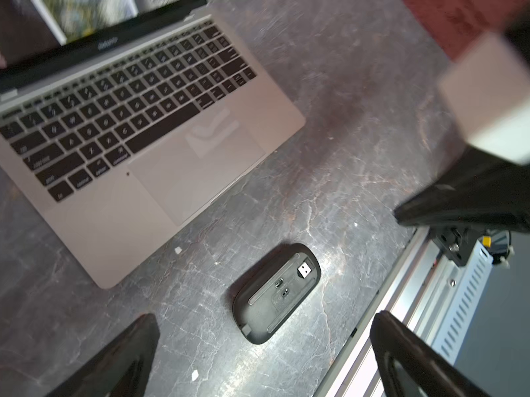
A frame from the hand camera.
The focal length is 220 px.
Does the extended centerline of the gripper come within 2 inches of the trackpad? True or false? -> false
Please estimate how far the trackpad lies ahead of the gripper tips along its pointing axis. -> Roughly 7.2 inches ahead of the tips.
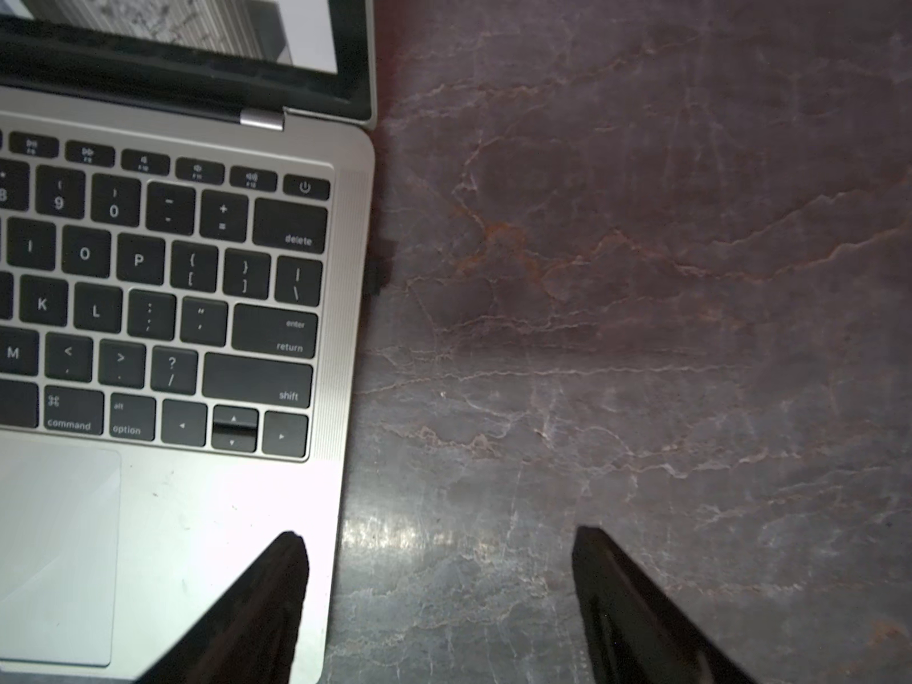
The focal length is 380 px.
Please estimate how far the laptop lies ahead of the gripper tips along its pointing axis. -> Roughly 3.4 inches ahead of the tips.
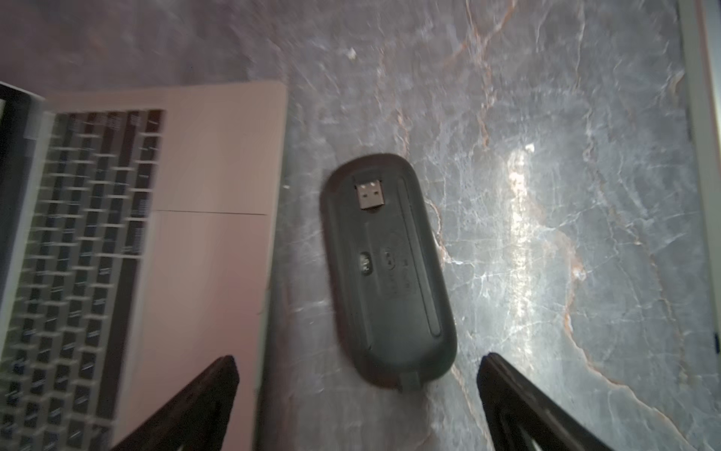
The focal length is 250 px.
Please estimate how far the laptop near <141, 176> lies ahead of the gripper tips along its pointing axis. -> Roughly 4.3 inches ahead of the tips.
